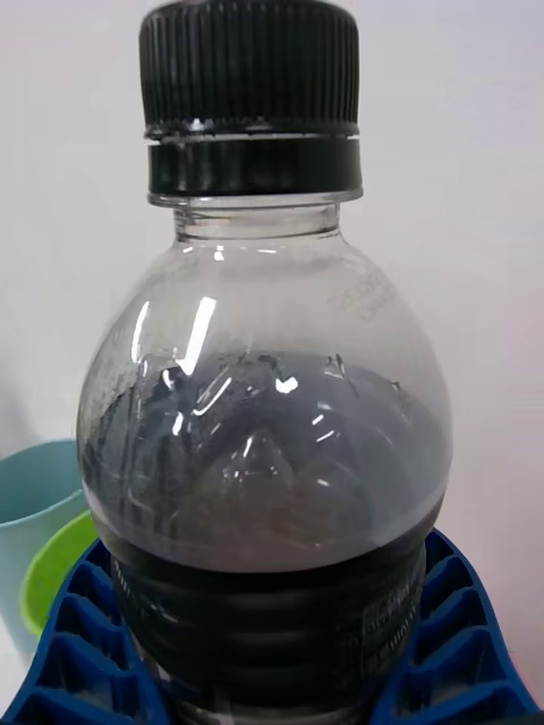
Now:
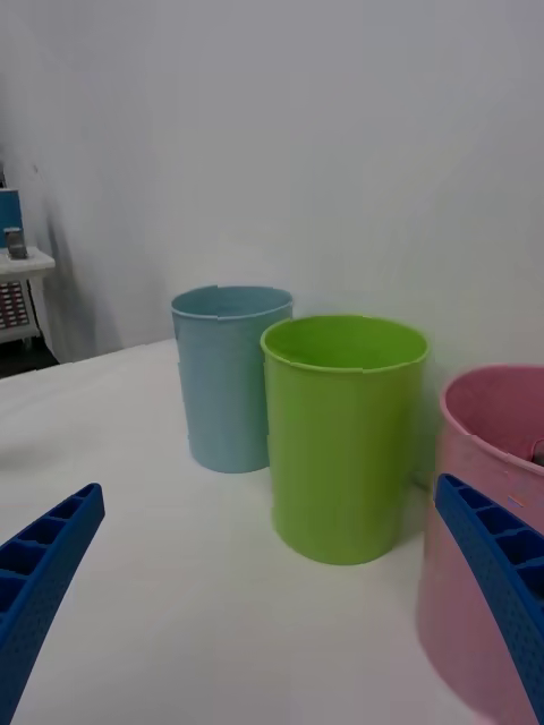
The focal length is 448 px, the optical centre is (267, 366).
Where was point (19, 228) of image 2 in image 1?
out of view
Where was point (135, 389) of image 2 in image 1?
out of view
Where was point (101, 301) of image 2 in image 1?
out of view
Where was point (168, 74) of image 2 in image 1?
out of view
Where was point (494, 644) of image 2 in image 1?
out of view
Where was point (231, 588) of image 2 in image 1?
out of view
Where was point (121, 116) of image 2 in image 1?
out of view
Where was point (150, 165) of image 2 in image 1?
out of view
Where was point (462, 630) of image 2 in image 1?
out of view
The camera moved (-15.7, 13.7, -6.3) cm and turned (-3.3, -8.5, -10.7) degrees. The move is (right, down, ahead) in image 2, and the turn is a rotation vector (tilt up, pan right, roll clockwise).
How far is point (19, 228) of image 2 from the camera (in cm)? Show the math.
Same point in image 1: out of view, so can't triangulate
Estimated depth ≈ 155.1 cm
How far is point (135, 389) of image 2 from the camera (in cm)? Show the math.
Same point in image 1: out of view, so can't triangulate
Estimated depth ≈ 85.1 cm
